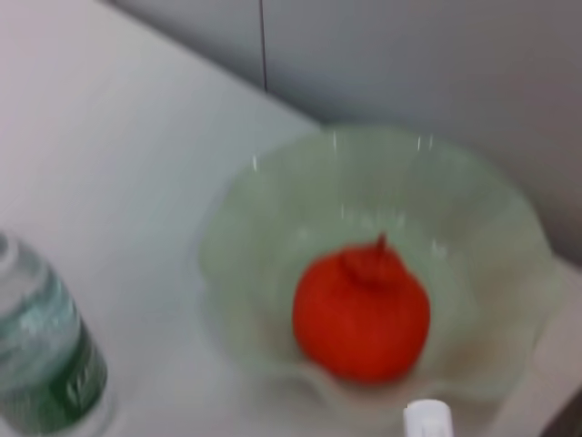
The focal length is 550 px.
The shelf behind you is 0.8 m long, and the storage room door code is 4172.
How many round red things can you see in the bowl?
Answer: There is one round red thing in the bowl.
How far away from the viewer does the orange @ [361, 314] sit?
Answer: 12.2 in
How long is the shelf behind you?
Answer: The shelf behind me is 0.8 m long.
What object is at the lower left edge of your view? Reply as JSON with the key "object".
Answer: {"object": "bottle"}
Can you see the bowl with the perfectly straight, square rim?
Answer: The bowl's rim is wavy and rounded.
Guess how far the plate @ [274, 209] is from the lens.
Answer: 15.4 in
